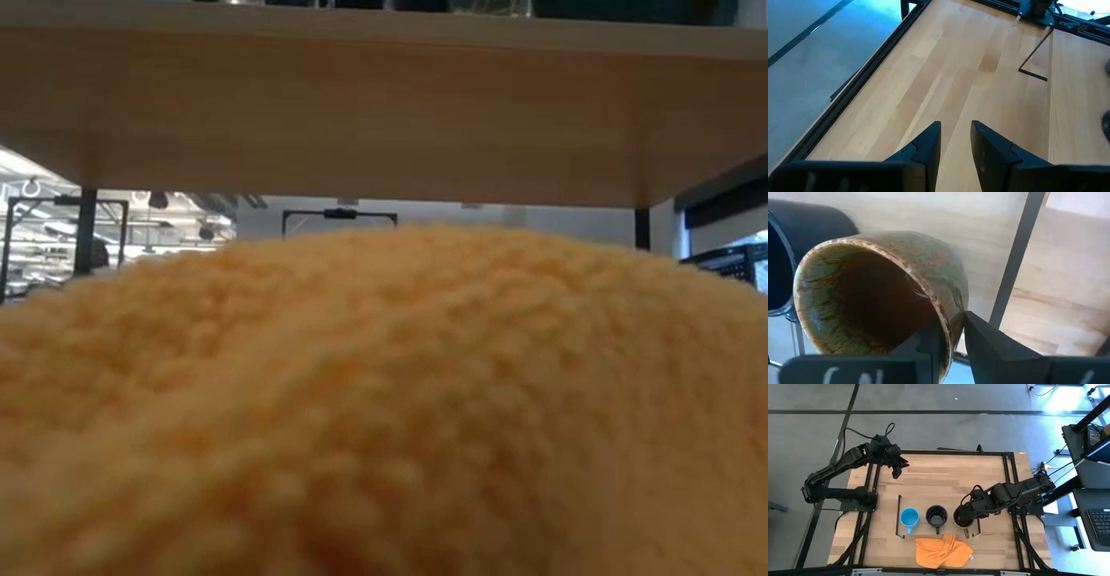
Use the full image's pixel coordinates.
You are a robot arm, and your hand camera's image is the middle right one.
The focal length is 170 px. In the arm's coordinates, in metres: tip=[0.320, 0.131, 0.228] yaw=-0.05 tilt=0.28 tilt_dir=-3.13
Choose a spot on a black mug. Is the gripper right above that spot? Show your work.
Black mug: pixel (800, 240)
Spot straight below the gripper: (971, 276)
Error right in the image ≈ -0.124 m
Error up in the image ≈ 0.043 m
Image right, in the arm's axes = (cos(yaw), sin(yaw)) = (cos(-0.05), sin(-0.05)) = (0.999, -0.050)
Image up, in the arm's axes = (-sin(yaw), cos(yaw)) = (0.050, 0.999)
Move = error right × image right + error up × image up = -0.124 × (0.999, -0.050) + 0.043 × (0.050, 0.999) = (-0.122, 0.049) m
New position = tip + move = (0.320, 0.131) + (-0.122, 0.049) = (0.198, 0.180) m
Length of the move = √((-0.122)² + 0.049²) = 0.131 m
Lined up (within 0.02 m)? 0.131 ≥ 0.02, so no
